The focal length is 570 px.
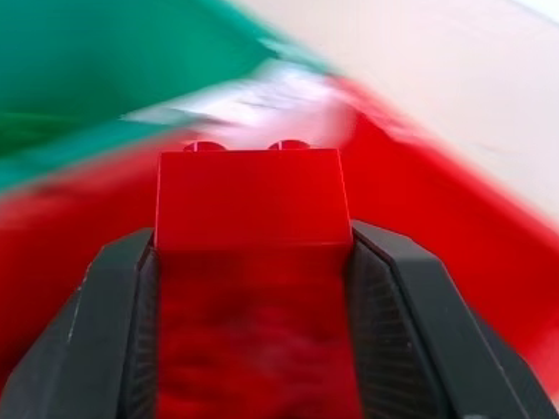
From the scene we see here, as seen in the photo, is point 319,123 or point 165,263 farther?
point 319,123

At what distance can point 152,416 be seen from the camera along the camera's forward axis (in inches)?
2.85

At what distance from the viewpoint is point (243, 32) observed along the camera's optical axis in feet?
0.747

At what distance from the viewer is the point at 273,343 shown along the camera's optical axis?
16.1 cm

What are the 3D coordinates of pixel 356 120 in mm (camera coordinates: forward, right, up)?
(211, 28, 32)

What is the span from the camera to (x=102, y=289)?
0.070 meters

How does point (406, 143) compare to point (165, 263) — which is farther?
point (406, 143)

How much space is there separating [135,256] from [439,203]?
0.140 meters

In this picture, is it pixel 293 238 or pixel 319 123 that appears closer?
pixel 293 238

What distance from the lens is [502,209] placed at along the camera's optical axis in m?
0.187

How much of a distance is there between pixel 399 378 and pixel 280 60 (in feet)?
0.564

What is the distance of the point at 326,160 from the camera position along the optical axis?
9.7cm

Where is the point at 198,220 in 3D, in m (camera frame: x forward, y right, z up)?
(0.089, -0.013, -0.002)

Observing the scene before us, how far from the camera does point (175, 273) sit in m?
0.091

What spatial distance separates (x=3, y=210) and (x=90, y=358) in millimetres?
83

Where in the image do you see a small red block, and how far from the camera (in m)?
(250, 198), 0.092 m

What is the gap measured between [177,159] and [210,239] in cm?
1.6

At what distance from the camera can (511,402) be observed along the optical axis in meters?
0.062
